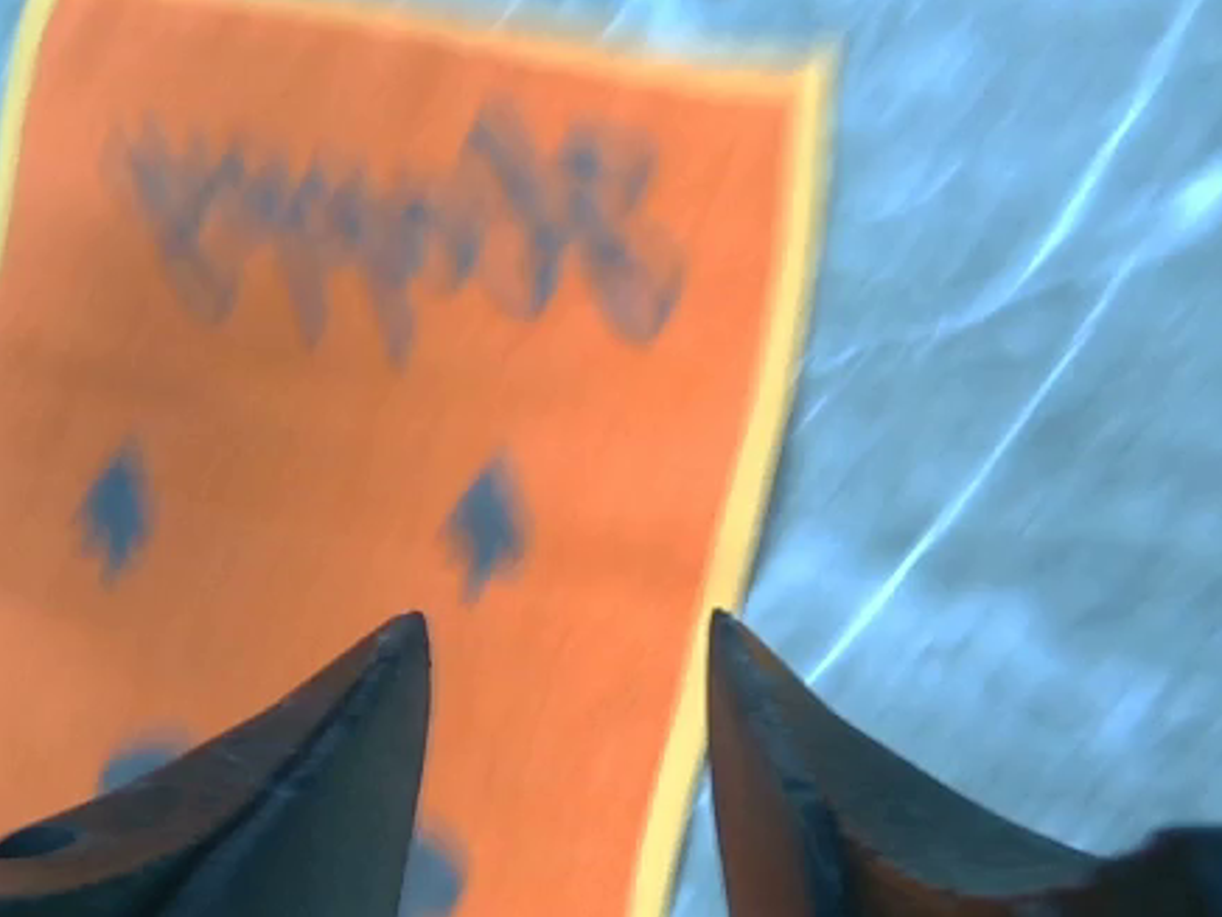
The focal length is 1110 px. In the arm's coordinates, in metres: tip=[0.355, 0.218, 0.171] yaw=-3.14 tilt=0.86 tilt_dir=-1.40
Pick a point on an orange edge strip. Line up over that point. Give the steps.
Orange edge strip: pixel (808, 79)
Going straight down, the gripper lands at: (696, 559)
Offset right in the image ≈ 0.029 m
Offset up in the image ≈ 0.131 m
Image right, in the arm's axes = (cos(yaw), sin(yaw)) = (cos(-3.14), sin(-3.14)) = (-1.000, -0.002)
Image up, in the arm's axes = (-sin(yaw), cos(yaw)) = (0.002, -1.000)
Move = offset right × image right + offset up × image up = 0.029 × (-1.000, -0.002) + 0.131 × (0.002, -1.000) = (-0.029, -0.131) m
New position = tip + move = (0.355, 0.218) + (-0.029, -0.131) = (0.326, 0.087) m
Length of the move = √((-0.029)² + (-0.131)²) = 0.134 m
Lined up to begin with (within 0.02 m)? 0.134 ≥ 0.02, so no
